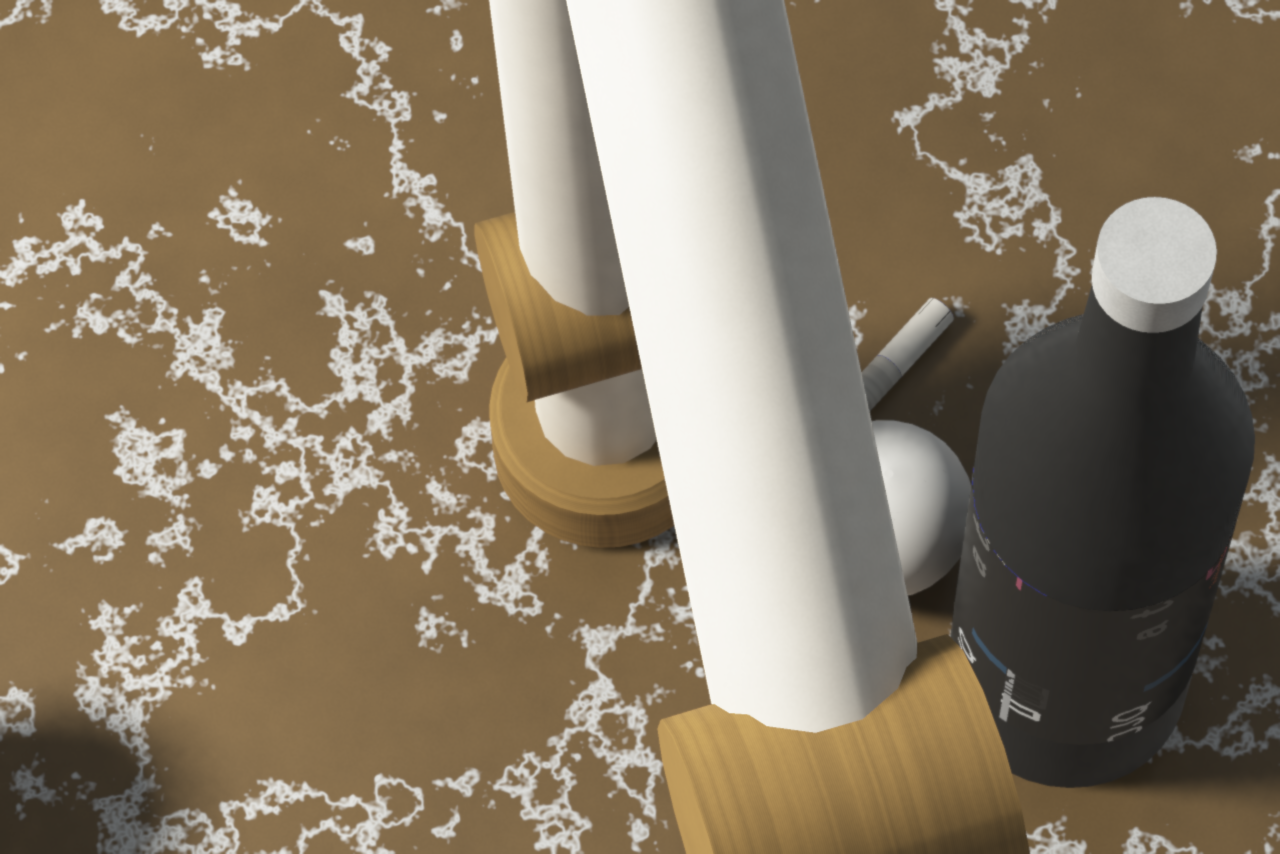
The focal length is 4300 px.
depth reading for the bottle at [1104, 509] - 116 cm
the battery at [905, 349] range from camera - 140 cm
the bottle at [1104, 509] to the battery at [905, 349] straight line - 24 cm
point [360, 202] camera depth - 143 cm
which farther point [559, 8] vs point [1136, 192] - point [1136, 192]
camera range to point [317, 512] - 139 cm
point [813, 91] z distance from camera - 145 cm
